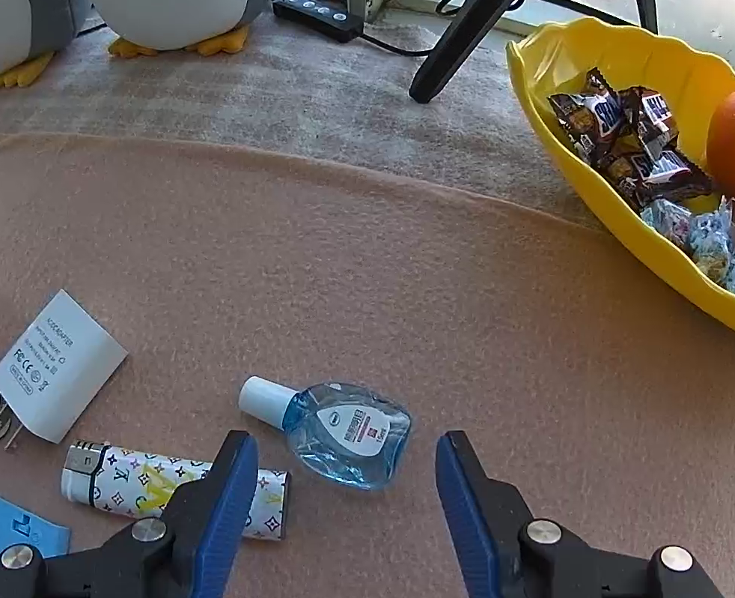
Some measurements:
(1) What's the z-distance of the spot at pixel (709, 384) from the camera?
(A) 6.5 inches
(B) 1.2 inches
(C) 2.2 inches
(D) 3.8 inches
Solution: A
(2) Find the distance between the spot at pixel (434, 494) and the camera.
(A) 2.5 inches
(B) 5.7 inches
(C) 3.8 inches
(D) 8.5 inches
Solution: B
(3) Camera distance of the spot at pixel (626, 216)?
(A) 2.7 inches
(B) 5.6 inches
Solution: B
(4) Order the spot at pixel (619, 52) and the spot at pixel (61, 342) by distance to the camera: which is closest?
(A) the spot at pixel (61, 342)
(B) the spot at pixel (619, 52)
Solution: A
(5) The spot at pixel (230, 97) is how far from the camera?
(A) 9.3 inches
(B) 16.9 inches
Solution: A
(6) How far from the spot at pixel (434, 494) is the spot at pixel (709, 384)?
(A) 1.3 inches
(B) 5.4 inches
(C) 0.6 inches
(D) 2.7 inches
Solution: B
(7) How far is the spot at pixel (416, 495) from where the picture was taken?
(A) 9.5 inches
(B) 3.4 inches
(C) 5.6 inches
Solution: C
